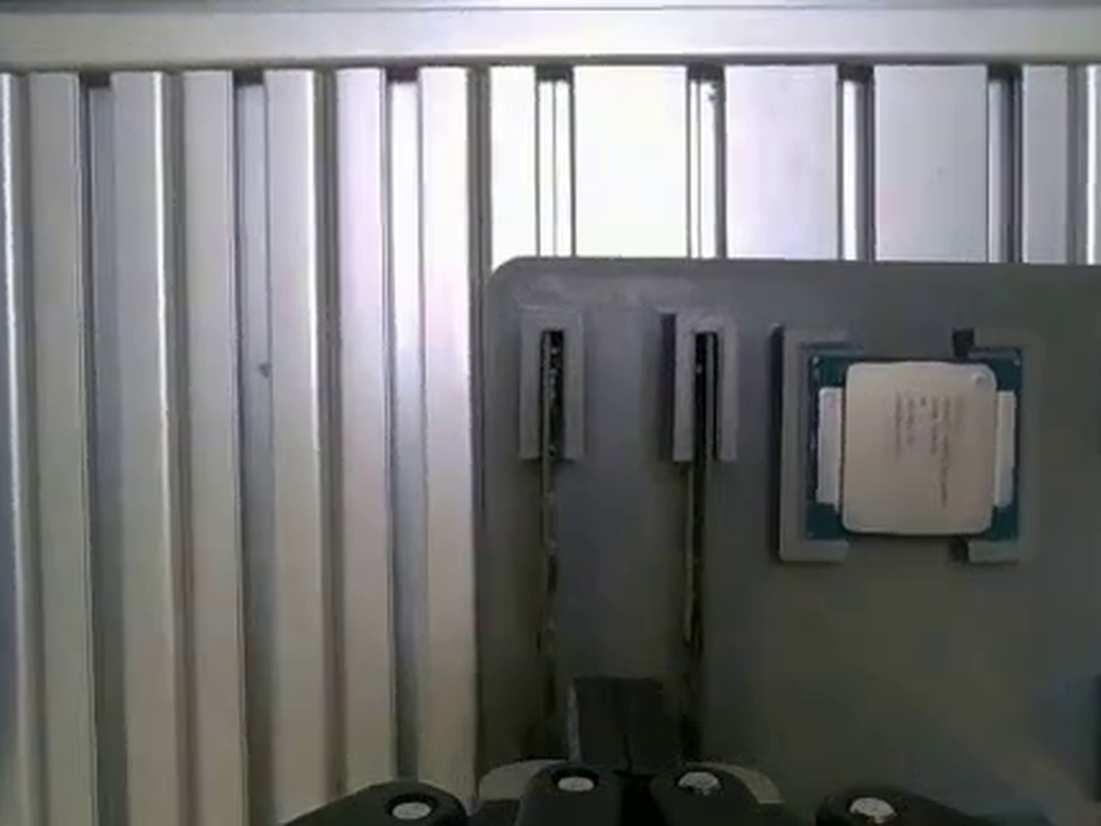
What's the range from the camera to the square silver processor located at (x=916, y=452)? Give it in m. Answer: ~0.24m
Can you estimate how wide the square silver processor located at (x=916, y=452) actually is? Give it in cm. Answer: ~5cm
